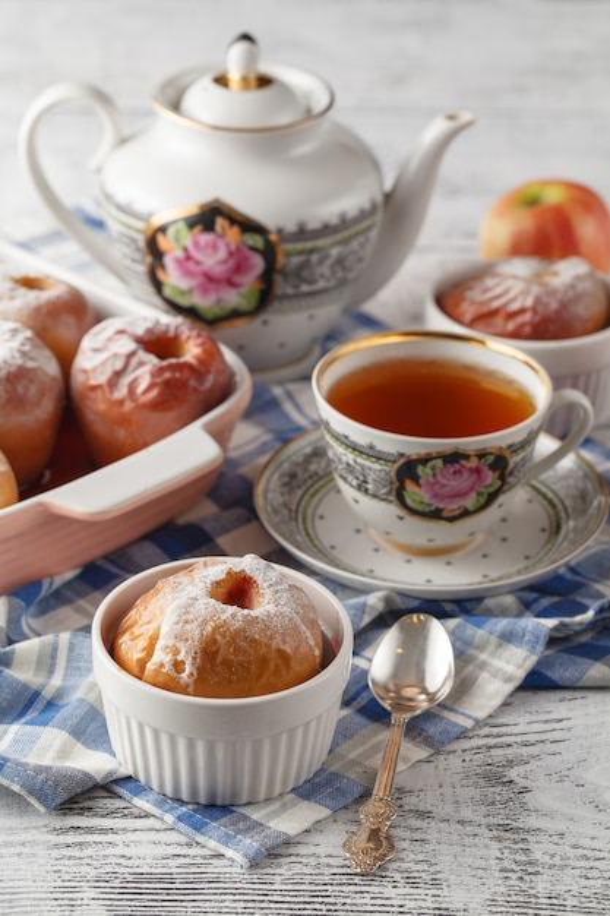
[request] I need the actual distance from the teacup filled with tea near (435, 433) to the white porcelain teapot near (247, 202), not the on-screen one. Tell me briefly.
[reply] Looks like 16.9 centimetres.
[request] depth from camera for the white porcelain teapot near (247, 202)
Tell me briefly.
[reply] I'd say 99.9 centimetres.
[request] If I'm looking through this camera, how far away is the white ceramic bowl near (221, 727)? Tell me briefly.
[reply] The camera is 73.5 centimetres from the white ceramic bowl near (221, 727).
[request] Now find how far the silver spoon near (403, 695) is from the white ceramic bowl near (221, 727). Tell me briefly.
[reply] The distance is about 9.1 centimetres.
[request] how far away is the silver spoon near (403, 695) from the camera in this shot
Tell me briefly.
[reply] About 79.6 centimetres.
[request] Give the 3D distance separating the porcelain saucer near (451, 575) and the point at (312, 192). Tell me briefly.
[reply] Looks like 22.4 centimetres.
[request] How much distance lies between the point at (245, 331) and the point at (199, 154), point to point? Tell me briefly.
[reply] approx 9.1 centimetres
